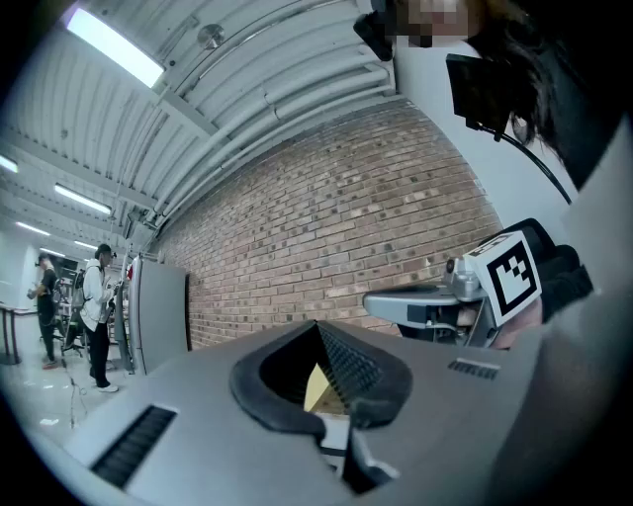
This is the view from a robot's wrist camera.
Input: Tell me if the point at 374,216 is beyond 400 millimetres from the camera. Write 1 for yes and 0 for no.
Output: 1
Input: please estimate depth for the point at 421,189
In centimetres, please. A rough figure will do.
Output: Relative to the camera, the point at 421,189 sits at a depth of 72 centimetres.
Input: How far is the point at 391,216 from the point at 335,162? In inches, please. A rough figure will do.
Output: The actual distance between the point at 391,216 and the point at 335,162 is close to 23 inches.
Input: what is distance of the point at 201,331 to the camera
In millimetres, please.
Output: The distance between the lens and the point at 201,331 is 1158 millimetres.
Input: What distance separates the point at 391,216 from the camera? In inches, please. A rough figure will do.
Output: Measured from the camera, the point at 391,216 is 30 inches away.
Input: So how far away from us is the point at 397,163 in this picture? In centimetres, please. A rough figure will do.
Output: Seen from the camera, the point at 397,163 lies at a depth of 81 centimetres.
